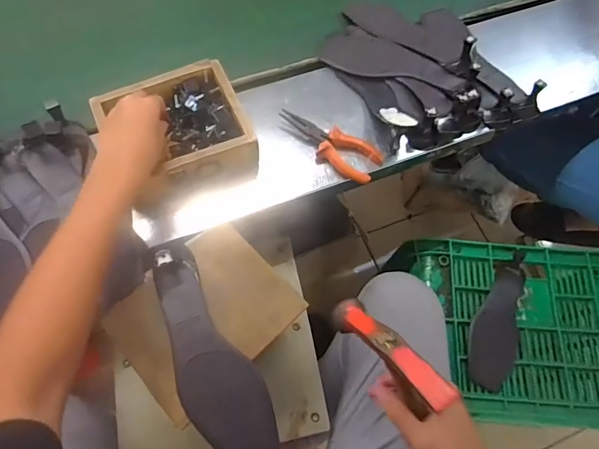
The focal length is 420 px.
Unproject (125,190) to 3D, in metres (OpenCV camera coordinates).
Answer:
(-0.179, -0.035, 0.421)

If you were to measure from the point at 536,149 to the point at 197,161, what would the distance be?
0.681m

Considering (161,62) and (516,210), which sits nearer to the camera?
(161,62)

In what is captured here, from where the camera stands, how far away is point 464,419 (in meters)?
0.397

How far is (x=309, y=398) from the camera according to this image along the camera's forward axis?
0.582 m

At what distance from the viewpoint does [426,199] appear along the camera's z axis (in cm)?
137.7

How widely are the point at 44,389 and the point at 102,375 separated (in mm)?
258

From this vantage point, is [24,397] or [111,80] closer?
[24,397]

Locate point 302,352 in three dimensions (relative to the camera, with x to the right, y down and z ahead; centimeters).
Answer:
(0.4, 18.6, 60.4)

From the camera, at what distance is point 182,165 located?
511mm

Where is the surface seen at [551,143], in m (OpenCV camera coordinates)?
(0.478, -0.154, 0.804)

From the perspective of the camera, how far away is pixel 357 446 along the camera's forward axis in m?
0.533

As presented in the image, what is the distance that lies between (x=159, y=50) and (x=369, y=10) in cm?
36.4

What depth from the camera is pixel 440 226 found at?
158.6 centimetres

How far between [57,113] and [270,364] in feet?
1.518

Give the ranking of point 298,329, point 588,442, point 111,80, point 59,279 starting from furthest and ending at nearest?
point 588,442, point 111,80, point 298,329, point 59,279

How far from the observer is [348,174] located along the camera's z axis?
0.577m

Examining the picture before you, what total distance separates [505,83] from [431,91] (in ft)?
0.403

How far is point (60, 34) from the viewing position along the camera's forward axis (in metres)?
0.688

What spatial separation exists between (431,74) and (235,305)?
46.9cm

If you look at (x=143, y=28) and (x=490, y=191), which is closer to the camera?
(x=143, y=28)

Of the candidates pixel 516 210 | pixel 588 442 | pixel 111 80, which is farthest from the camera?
pixel 588 442

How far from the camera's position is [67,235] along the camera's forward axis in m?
0.369
